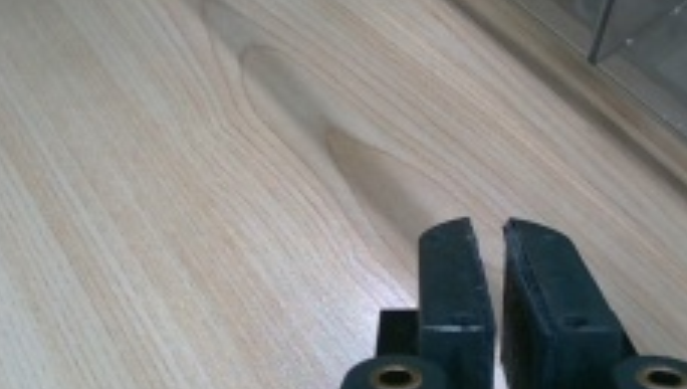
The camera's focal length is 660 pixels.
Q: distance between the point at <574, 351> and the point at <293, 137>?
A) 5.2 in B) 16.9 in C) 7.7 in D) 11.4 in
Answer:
A)
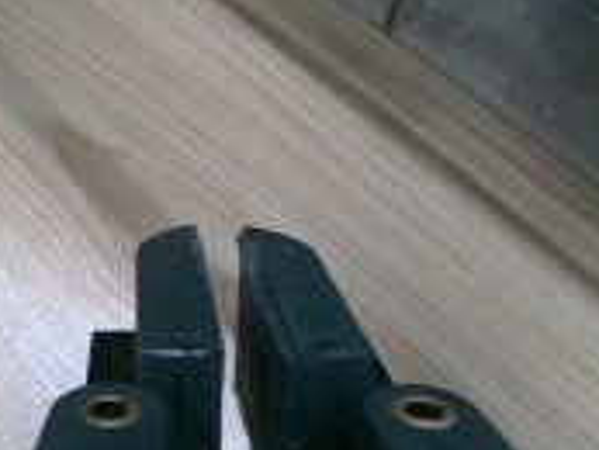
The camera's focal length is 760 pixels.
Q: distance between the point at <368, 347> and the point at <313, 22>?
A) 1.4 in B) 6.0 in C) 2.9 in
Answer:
B)
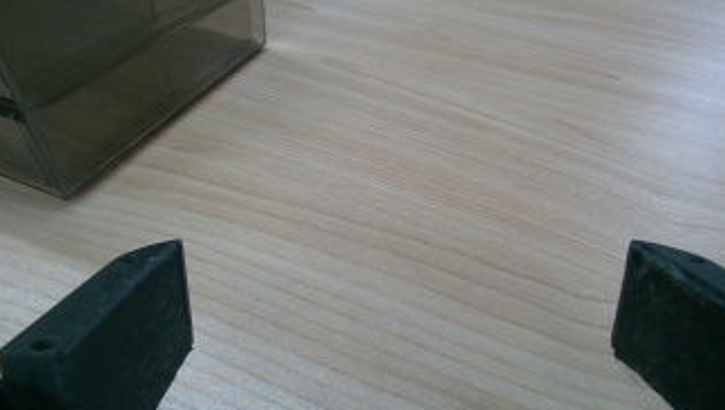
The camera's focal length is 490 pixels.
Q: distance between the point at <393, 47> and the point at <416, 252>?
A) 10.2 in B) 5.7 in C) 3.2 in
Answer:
B)
